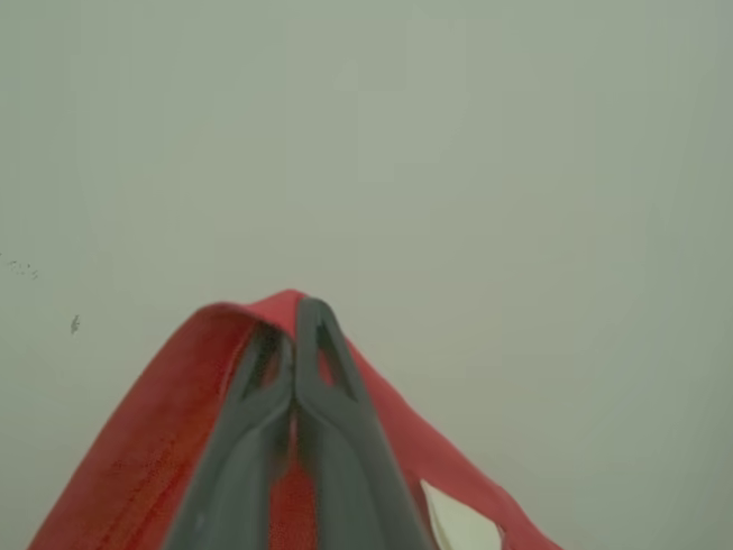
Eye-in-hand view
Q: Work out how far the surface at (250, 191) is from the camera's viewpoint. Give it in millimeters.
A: 392 millimeters
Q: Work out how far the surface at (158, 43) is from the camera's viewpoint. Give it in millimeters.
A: 347 millimeters
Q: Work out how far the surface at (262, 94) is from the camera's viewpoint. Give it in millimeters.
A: 387 millimeters
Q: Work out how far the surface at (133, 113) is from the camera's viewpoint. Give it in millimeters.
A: 340 millimeters
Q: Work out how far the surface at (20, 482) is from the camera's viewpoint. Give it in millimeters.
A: 264 millimeters
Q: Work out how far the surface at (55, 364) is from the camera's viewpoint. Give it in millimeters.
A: 269 millimeters
